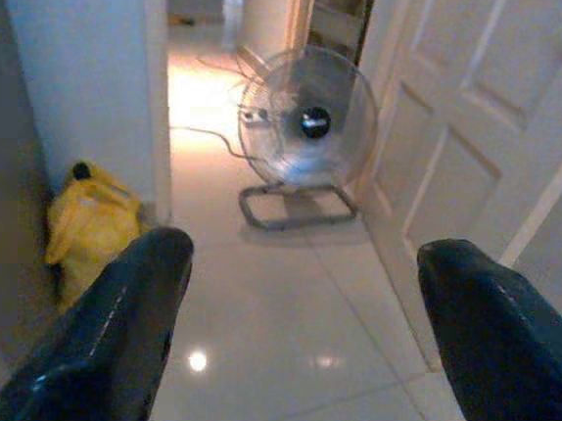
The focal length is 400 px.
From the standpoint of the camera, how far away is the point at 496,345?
69mm

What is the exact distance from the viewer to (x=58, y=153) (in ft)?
3.280

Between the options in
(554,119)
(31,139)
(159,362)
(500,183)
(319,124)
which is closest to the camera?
(159,362)

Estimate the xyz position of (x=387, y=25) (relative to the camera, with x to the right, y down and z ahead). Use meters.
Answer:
(0.339, -0.591, 1.296)

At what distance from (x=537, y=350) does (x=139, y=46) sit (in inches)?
40.71

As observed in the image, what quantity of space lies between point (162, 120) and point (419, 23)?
741mm

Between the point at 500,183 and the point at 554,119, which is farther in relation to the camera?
the point at 500,183

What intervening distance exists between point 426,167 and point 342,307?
41.8 centimetres

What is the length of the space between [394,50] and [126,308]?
132.7cm

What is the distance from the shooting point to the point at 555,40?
26.27 inches

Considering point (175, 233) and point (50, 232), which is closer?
point (175, 233)

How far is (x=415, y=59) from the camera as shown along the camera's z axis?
110.1cm

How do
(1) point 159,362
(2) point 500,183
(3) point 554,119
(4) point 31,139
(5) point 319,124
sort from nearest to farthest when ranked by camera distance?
1. (1) point 159,362
2. (3) point 554,119
3. (2) point 500,183
4. (4) point 31,139
5. (5) point 319,124

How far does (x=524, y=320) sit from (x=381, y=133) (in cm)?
128.3

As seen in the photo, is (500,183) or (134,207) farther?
(134,207)

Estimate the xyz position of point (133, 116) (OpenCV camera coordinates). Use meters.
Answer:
(-0.379, -0.239, 1.020)

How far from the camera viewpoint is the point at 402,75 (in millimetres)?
1173

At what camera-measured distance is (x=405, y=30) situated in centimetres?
117.2

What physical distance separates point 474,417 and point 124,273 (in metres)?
0.072

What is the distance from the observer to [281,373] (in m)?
0.894

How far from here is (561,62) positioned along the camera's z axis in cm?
65.2

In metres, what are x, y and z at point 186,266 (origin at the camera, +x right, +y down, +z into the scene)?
(-0.024, 0.014, 0.100)

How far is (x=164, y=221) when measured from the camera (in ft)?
4.054
